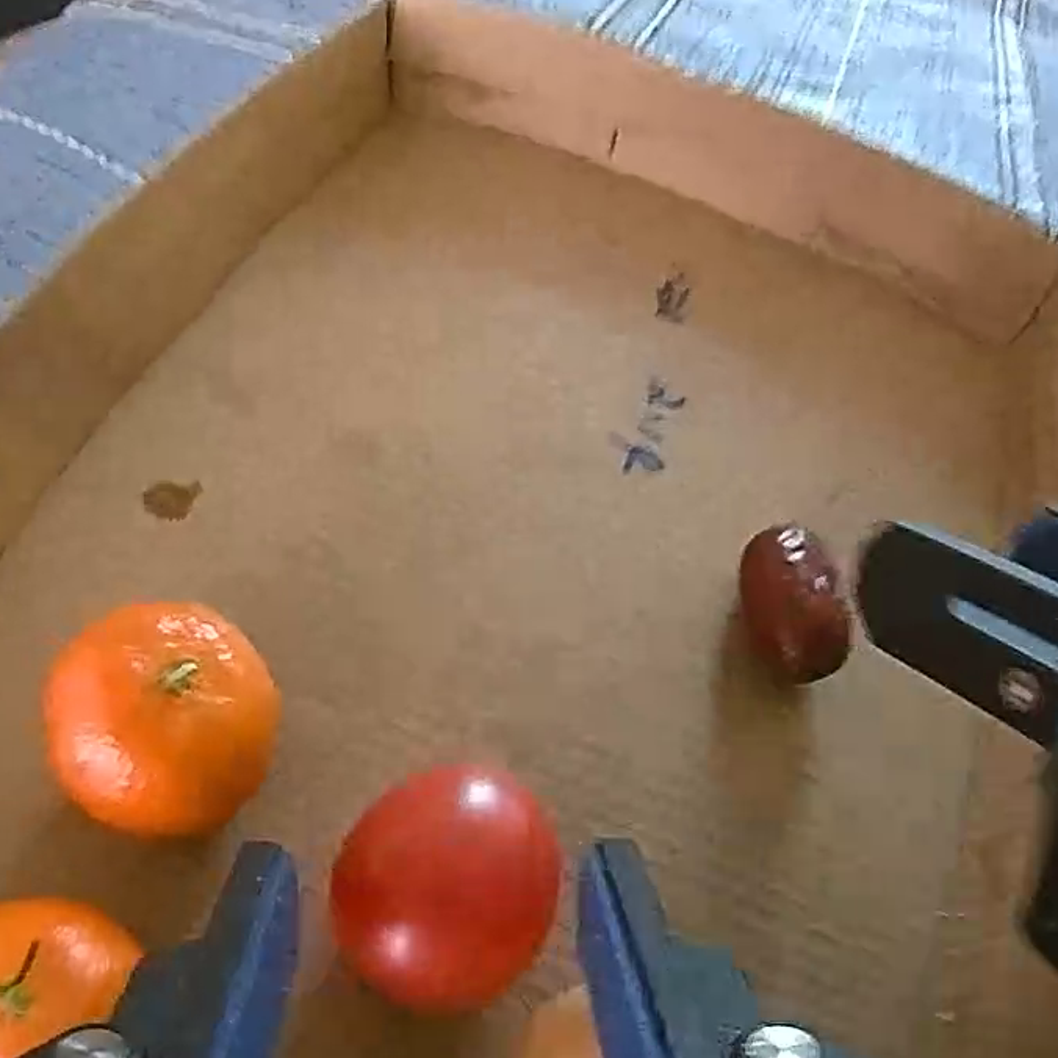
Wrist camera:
Input: Seen from in front of a backlit sign showing this photo, does the tomato at pixel (443, 889) appear to the left or right of the brown round fruit at pixel (791, 592)?
Output: Left
Input: Suppose the picture is mirrored left-to-right. Is the tomato at pixel (443, 889) then to the left or right of the brown round fruit at pixel (791, 592)?
Output: Right
